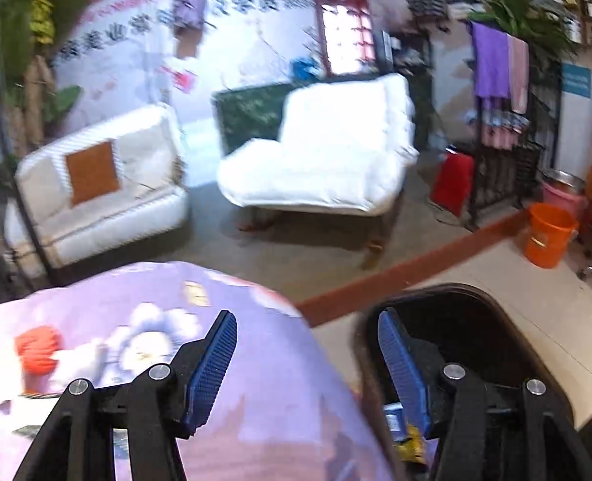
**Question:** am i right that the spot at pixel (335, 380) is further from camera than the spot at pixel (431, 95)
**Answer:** no

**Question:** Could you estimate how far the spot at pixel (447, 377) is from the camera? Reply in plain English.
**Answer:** Maybe 7 cm.

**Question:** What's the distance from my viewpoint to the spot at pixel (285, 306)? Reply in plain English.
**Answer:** 36 cm.

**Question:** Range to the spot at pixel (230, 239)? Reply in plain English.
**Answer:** 155 cm, roughly.

